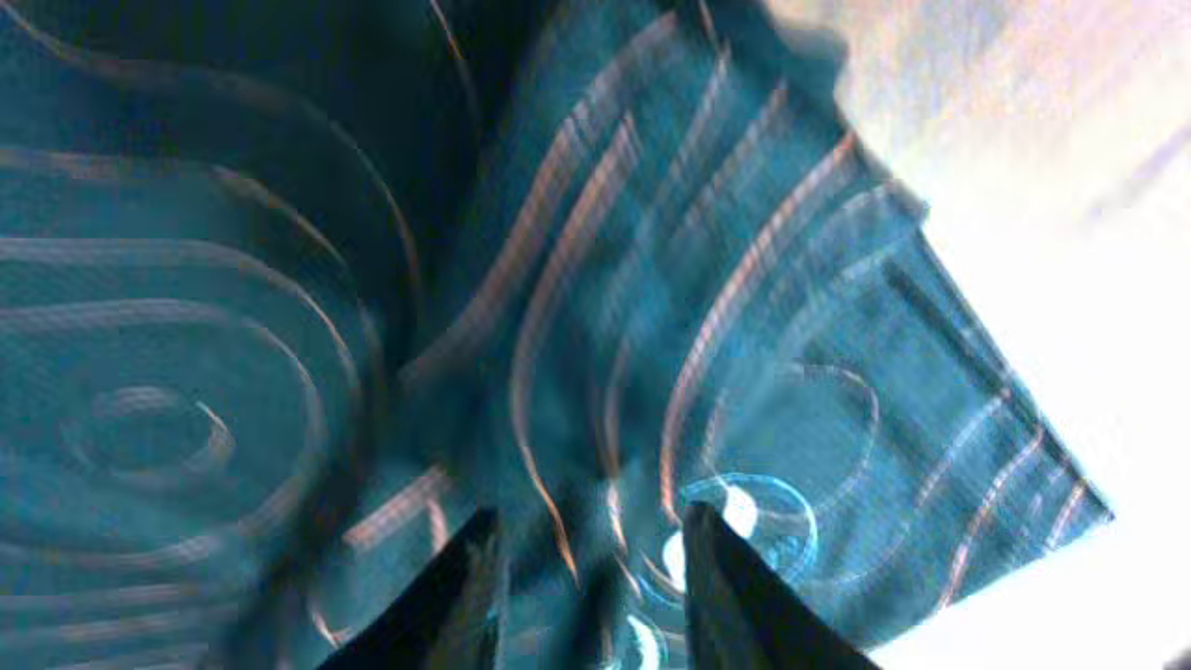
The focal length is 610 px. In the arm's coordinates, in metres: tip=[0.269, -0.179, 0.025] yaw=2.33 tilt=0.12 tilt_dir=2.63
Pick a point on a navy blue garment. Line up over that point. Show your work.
Navy blue garment: at (456, 257)
Going straight down, the gripper lands at: (571, 430)
Offset right in the image ≈ -0.020 m
Offset up in the image ≈ 0.038 m
Image right, in the arm's axes = (cos(yaw), sin(yaw)) = (cos(2.33), sin(2.33)) = (-0.688, 0.725)
Image up, in the arm's axes = (-sin(yaw), cos(yaw)) = (-0.725, -0.688)
Move = offset right · image right + offset up · image up = -0.020 · (-0.688, 0.725) + 0.038 · (-0.725, -0.688) = (-0.014, -0.041) m
Target = tip + move = (0.269, -0.179) + (-0.014, -0.041) = (0.255, -0.220) m
Distance to move = √((-0.014)² + (-0.041)²) = 0.043 m
Lined up to begin with (within 0.02 m)? 0.043 ≥ 0.02, so no
